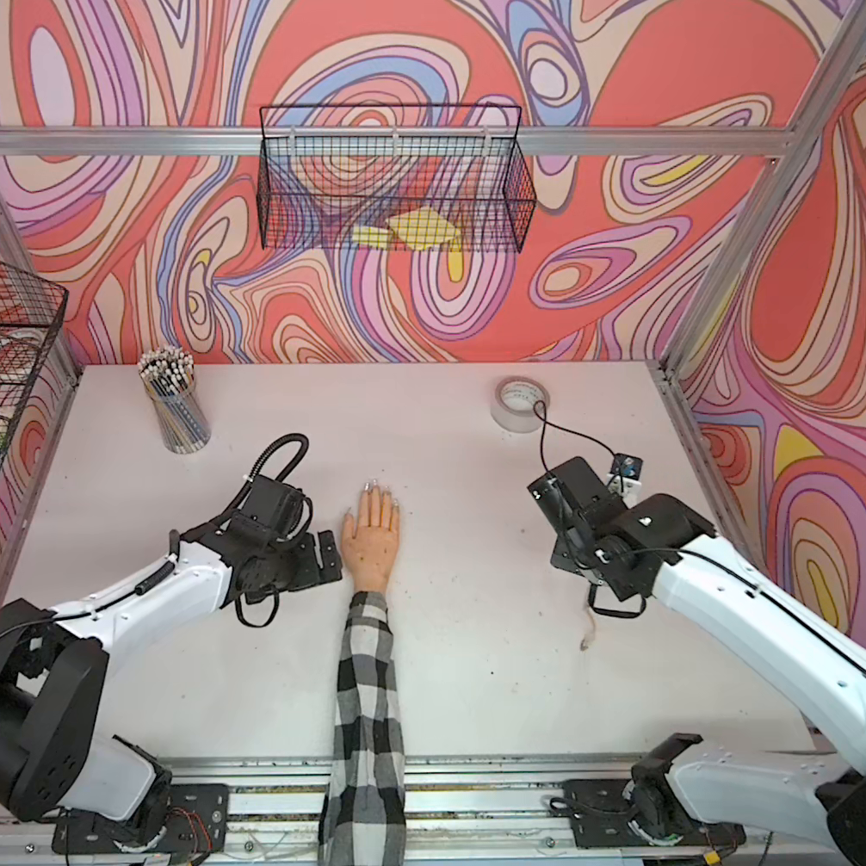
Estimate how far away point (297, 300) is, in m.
1.160
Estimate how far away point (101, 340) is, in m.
1.219
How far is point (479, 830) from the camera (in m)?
0.746
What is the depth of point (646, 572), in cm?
54.1
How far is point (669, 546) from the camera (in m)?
0.532
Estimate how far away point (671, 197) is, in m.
1.015
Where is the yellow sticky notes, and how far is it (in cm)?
(424, 229), 93.1 cm
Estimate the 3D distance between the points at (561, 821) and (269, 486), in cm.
53.5
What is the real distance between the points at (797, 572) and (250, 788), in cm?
84.0
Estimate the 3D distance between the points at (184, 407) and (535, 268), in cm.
65.5
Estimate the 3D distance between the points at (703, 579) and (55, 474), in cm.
97.3
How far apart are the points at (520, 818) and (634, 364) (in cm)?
86.4
